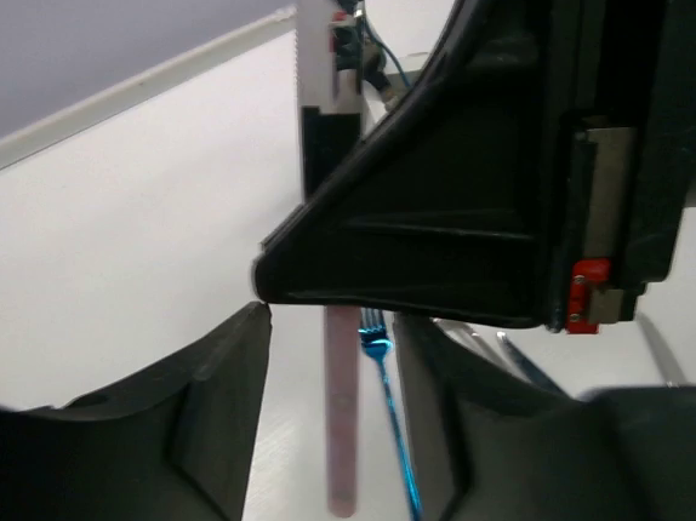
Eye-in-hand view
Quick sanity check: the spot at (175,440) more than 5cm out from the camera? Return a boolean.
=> True
